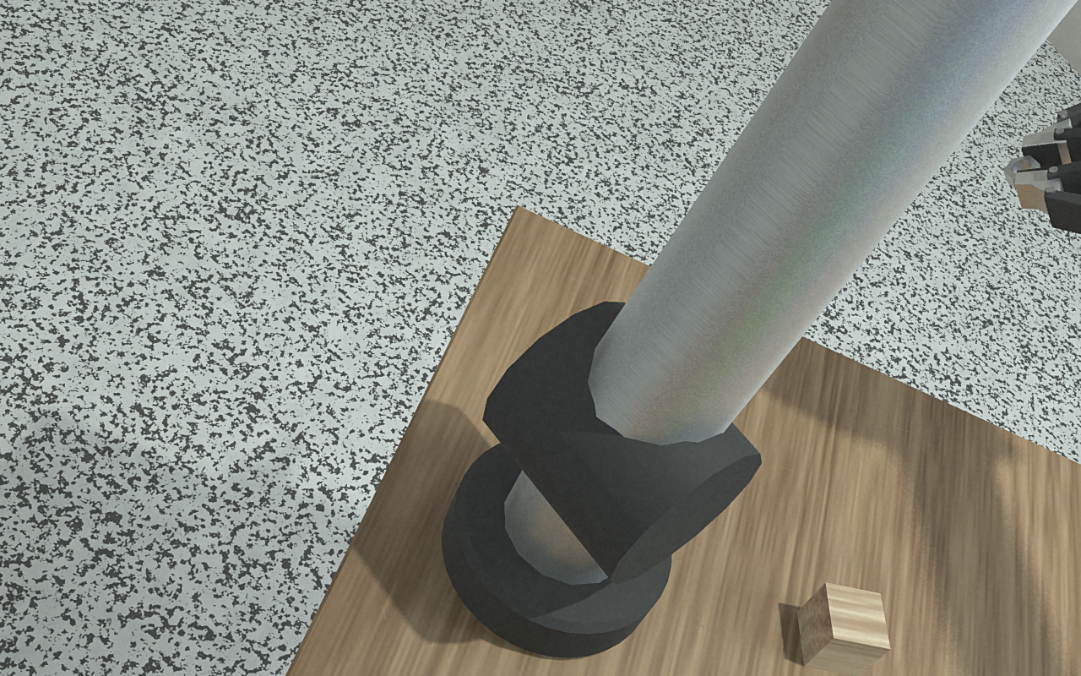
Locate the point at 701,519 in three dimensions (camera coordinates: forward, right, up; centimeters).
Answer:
(62.4, 7.9, -8.9)

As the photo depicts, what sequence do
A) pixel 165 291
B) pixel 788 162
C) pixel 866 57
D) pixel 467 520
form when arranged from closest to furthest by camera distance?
pixel 866 57, pixel 788 162, pixel 467 520, pixel 165 291

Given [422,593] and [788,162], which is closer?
[788,162]

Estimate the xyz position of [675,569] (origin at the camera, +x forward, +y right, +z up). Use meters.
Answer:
(0.725, 0.077, -0.133)

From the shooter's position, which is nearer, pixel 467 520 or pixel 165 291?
pixel 467 520

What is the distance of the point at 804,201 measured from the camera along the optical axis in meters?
0.49

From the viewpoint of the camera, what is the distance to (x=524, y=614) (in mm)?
637

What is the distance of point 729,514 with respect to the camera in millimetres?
765

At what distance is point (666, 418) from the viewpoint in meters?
0.56

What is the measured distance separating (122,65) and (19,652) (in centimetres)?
98.5

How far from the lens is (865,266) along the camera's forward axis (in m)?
2.23

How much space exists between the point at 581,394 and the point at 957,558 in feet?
1.14

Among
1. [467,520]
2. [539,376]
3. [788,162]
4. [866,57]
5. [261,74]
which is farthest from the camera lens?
[261,74]

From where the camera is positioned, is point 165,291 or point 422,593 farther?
point 165,291

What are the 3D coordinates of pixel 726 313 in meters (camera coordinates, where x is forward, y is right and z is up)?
(0.523, 0.077, 0.010)

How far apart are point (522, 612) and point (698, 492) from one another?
0.12 m

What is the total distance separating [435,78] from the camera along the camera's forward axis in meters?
2.19

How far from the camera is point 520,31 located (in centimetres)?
236.1

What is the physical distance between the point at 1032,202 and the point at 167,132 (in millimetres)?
1495

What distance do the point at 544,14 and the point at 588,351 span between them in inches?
76.14

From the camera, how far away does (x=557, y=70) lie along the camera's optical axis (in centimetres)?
231.9

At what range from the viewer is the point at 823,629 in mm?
699

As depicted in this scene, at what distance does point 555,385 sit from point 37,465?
107.5cm
